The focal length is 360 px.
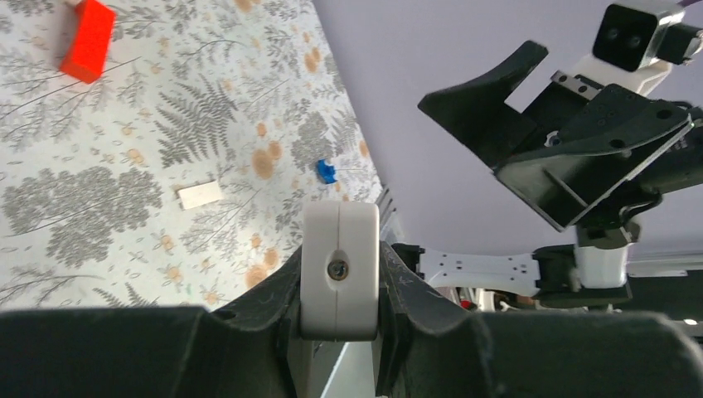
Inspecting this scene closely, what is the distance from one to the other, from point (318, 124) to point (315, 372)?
44.3cm

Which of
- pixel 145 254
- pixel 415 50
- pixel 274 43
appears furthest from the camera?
pixel 415 50

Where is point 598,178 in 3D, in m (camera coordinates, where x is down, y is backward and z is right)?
(-0.016, -0.234, 0.162)

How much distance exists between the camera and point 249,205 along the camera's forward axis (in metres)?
0.50

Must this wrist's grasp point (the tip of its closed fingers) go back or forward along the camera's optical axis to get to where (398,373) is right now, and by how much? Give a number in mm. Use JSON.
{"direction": "back", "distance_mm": 66}

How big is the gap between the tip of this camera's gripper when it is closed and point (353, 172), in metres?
0.65

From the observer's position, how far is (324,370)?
23.06 inches

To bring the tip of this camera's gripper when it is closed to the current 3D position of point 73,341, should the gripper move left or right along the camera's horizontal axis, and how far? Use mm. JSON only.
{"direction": "left", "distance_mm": 23}

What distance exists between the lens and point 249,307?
0.08 metres

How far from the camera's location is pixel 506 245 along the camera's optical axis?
91.5cm

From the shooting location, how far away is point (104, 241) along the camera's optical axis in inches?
13.02

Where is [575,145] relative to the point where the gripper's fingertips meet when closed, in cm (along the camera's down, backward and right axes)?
(-5.4, -7.0, 14.0)

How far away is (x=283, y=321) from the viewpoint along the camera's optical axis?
0.243ft

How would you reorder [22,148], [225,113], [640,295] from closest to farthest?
[22,148] → [225,113] → [640,295]

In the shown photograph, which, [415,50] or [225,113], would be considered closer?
[225,113]

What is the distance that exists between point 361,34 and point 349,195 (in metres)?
0.35

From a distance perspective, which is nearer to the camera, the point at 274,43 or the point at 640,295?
the point at 274,43

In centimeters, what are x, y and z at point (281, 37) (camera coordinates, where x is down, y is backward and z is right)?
(-29.6, -63.7, -12.9)

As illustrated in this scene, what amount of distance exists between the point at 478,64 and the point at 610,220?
49.2cm

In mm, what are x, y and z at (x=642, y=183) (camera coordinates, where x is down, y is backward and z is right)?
(-17, -304, 249)

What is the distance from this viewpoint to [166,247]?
0.38 metres

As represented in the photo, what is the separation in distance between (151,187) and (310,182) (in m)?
0.30

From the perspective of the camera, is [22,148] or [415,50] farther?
[415,50]

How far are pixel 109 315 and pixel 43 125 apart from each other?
0.37 meters

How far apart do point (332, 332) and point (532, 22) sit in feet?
2.52

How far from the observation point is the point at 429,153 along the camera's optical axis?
0.86m

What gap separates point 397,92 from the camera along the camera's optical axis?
81.5cm
